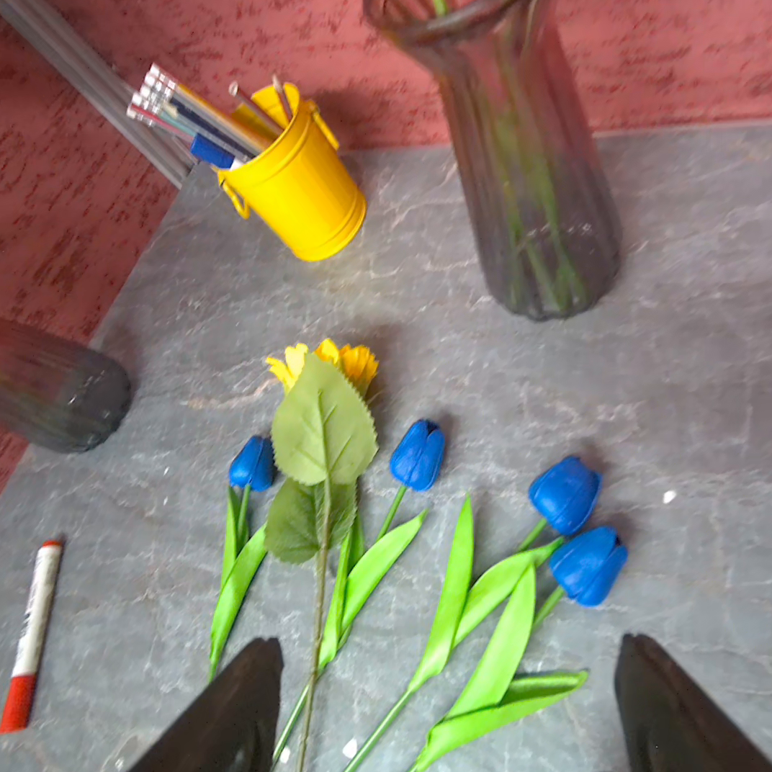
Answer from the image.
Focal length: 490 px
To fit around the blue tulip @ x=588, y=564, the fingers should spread 1.6 in.
